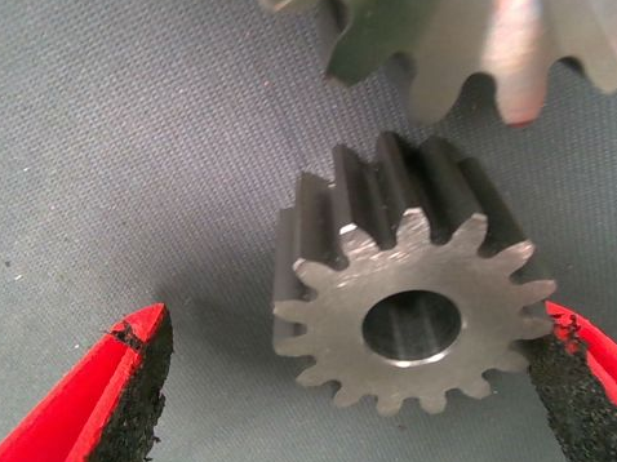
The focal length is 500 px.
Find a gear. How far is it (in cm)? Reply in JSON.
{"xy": [400, 254], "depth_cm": 6.8}
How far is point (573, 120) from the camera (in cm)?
8.5
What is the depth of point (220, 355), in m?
0.11
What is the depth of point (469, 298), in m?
0.07
